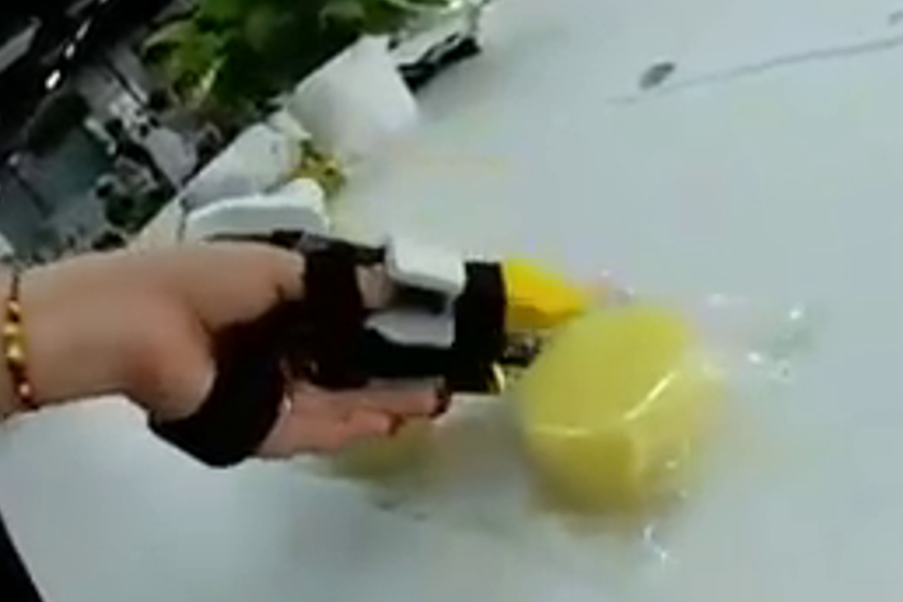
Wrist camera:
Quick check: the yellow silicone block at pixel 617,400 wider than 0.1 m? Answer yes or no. no
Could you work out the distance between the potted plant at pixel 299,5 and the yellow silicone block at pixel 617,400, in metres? 0.716 m
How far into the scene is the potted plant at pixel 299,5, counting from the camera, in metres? 0.788 m
